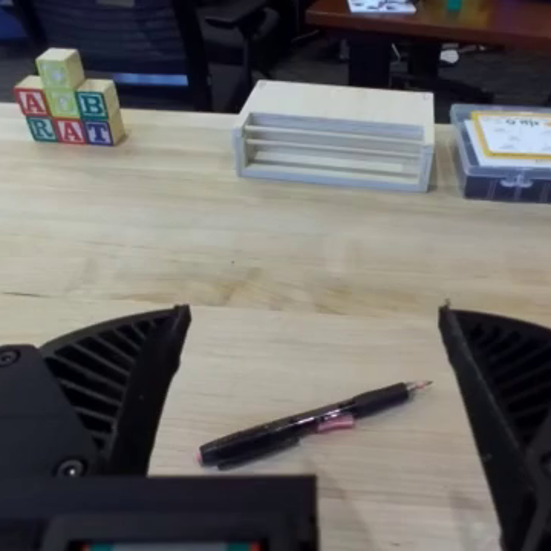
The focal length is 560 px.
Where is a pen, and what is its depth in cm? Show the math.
Position in the image: (270, 436)
Edge pixels: (200, 461), (430, 382)
Size in pixels = sqrt((430 - 200)^2 + (461 - 382)^2) = 243 px
Real size ≈ 14.7 cm
Distance from the camera = focal length * real size / size in pixels = 560 * 14.7 / 243 = 33.9 cm
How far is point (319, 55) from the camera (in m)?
2.865
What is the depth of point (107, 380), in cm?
14.5
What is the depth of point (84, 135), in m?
0.586
